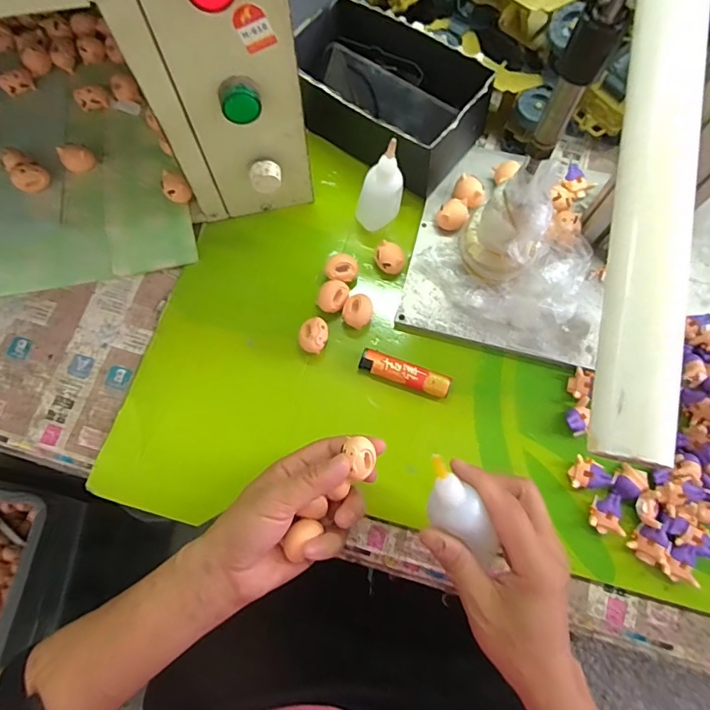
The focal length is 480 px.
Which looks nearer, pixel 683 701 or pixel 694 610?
pixel 694 610

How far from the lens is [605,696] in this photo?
2.996 ft

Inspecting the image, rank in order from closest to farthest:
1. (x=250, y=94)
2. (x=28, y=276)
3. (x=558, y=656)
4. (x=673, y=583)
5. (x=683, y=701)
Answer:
(x=558, y=656) < (x=250, y=94) < (x=673, y=583) < (x=28, y=276) < (x=683, y=701)

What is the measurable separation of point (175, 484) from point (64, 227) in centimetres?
26.5

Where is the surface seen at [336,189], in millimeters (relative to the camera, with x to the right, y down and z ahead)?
(-19, -166, 480)

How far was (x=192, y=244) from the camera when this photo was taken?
1.490 feet

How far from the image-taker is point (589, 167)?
496 millimetres

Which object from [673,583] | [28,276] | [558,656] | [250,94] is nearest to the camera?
[558,656]

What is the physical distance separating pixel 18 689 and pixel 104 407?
0.665ft

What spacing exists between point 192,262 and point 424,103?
269 millimetres

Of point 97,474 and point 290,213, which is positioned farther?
point 290,213

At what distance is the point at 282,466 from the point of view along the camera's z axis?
35.7 cm

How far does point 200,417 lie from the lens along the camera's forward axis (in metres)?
0.411

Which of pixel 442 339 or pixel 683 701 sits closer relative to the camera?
pixel 442 339

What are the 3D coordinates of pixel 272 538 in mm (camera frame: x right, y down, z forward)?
(-55, 123, 320)

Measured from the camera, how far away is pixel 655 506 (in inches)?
15.01

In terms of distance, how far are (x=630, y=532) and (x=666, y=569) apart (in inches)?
1.27

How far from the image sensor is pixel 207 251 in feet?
1.496

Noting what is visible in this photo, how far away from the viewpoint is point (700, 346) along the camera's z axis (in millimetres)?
403

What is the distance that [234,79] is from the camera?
1.061ft

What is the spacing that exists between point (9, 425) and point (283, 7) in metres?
0.393

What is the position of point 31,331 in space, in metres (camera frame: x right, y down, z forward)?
(-0.297, -0.021, 0.440)

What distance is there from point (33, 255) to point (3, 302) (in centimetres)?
5.2
